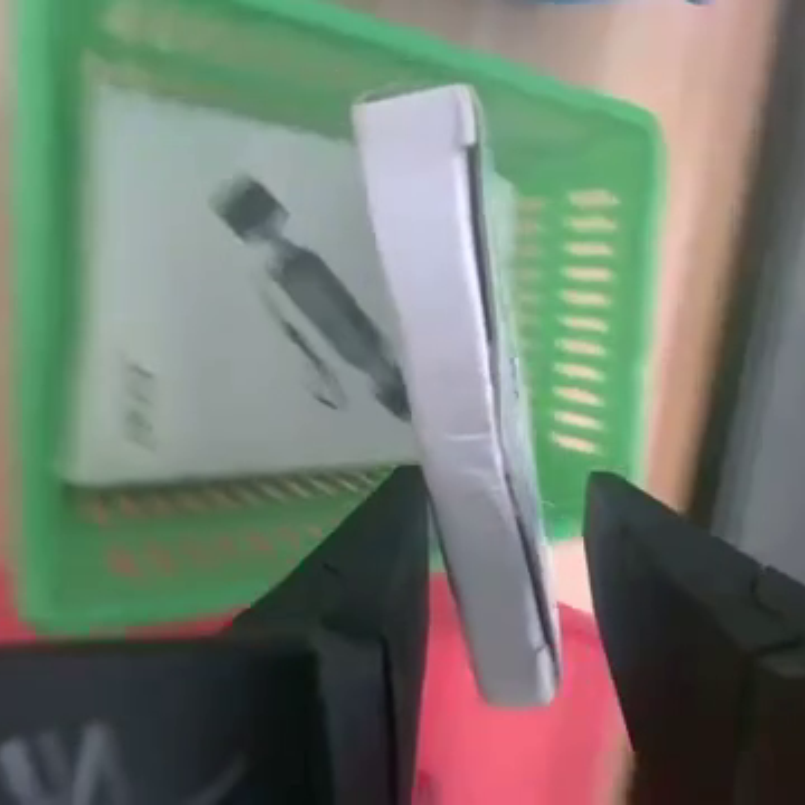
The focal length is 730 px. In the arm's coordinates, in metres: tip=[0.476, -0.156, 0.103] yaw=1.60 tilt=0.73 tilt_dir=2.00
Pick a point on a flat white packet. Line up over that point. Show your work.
Flat white packet: at (459, 383)
Where the gripper would land: (257, 448)
Offset right in the image: about -0.021 m, ignoring height (the point only appears right of the landing spot because of the viewpoint)
Offset up in the image: about 0.023 m
Image right, in the arm's axes = (cos(yaw), sin(yaw)) = (cos(1.60), sin(1.60)) = (-0.029, 1.000)
Image up, in the arm's axes = (-sin(yaw), cos(yaw)) = (-1.000, -0.029)
Move = offset right * image right + offset up * image up = -0.021 * (-0.029, 1.000) + 0.023 * (-1.000, -0.029) = (-0.022, -0.022) m
New position = tip + move = (0.476, -0.156) + (-0.022, -0.022) = (0.454, -0.178) m
Length of the move = sqrt((-0.022)^2 + (-0.022)^2) = 0.031 m
Already lined up (within 0.02 m)? 0.031 >= 0.02, so no
